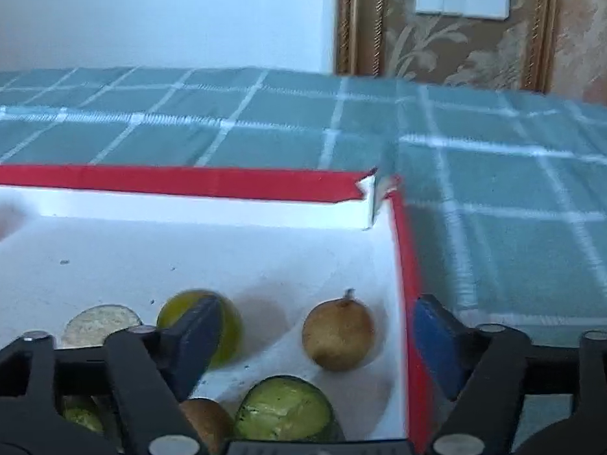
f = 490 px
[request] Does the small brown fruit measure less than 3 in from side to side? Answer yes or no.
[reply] Yes.
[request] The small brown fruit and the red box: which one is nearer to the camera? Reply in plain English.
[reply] The small brown fruit is nearer.
